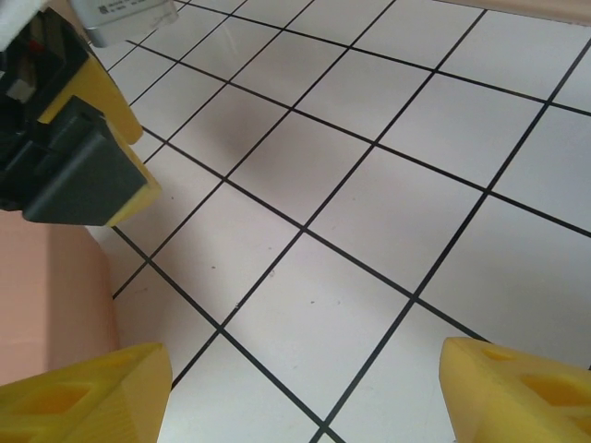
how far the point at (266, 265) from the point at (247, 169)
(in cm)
10.3 cm
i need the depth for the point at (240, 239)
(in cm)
30.6 cm
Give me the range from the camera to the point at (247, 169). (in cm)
34.3 cm
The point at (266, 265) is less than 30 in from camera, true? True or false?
true
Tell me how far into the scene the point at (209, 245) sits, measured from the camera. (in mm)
312 mm
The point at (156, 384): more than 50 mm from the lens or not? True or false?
true
